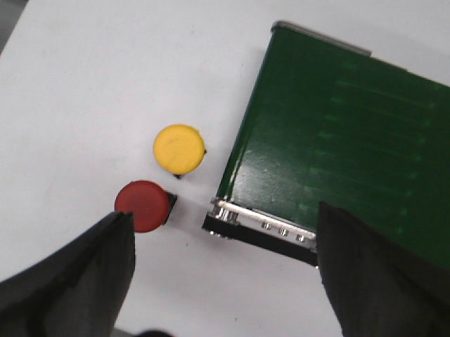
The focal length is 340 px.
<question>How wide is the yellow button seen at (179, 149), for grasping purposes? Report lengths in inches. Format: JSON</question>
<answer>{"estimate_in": 1.5}</answer>
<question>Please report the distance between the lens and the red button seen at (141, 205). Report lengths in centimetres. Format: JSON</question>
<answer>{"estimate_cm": 25.1}</answer>
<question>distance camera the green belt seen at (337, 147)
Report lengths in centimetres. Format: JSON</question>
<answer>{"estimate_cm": 27.1}</answer>
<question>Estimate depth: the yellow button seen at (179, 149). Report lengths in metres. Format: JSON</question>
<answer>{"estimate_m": 0.257}</answer>
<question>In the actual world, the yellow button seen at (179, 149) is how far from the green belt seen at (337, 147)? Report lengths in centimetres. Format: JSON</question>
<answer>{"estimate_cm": 12.3}</answer>
